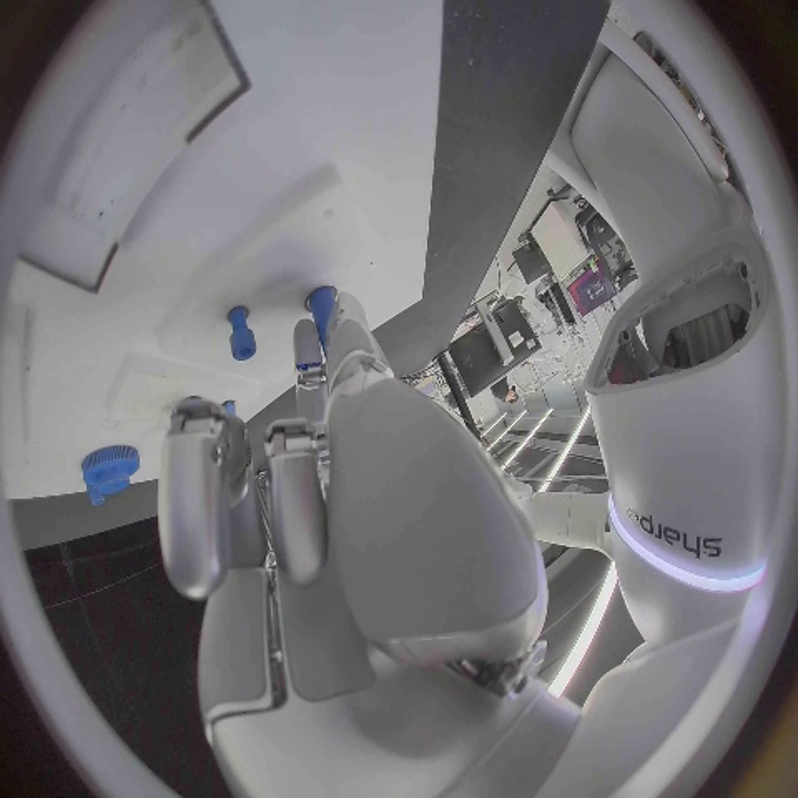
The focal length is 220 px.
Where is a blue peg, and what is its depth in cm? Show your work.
Location: (243, 333)
Edge pixels: (240, 306), (244, 359)
Apparent size = sqrt((244 - 240)^2 + (359 - 306)^2) = 53 px
Physical size: about 2.3 cm
Depth = focal length * physical size / apparent size = 220 * 2.3 / 53 = 9.5 cm
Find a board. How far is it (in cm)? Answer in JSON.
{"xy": [291, 255], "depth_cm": 9.5}
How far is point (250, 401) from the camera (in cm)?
19.8
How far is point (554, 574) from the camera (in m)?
2.30
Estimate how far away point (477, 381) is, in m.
1.29
